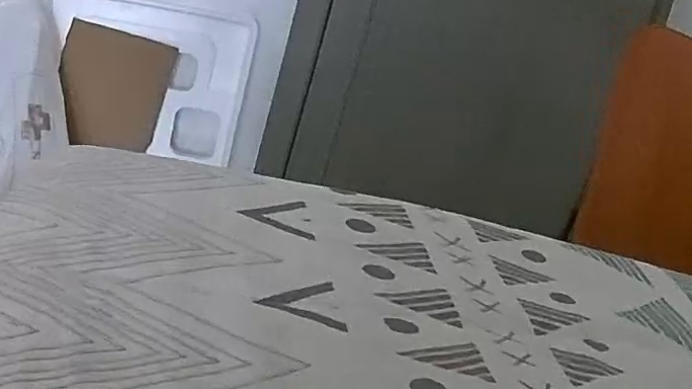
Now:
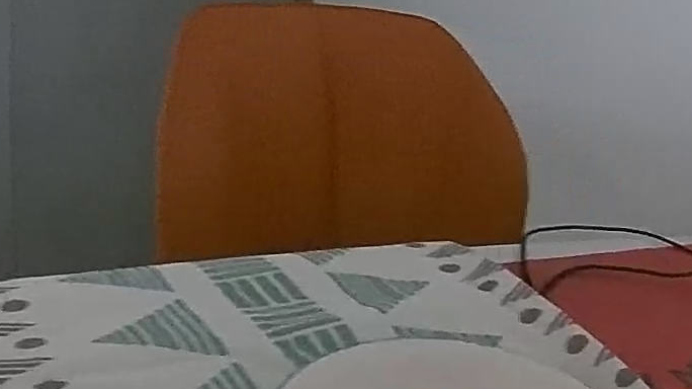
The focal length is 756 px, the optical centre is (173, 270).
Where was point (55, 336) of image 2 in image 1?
[580, 298]
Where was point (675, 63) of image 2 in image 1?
out of view
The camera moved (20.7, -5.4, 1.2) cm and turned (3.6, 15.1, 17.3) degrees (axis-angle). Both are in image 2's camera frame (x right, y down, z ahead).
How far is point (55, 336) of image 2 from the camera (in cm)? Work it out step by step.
Same point in image 1: (580, 298)
Lens distortion: too large to triangulate
Depth ≈ 46.1 cm
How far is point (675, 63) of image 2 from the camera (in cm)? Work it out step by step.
Same point in image 1: out of view, so can't triangulate
Depth ≈ 84.3 cm
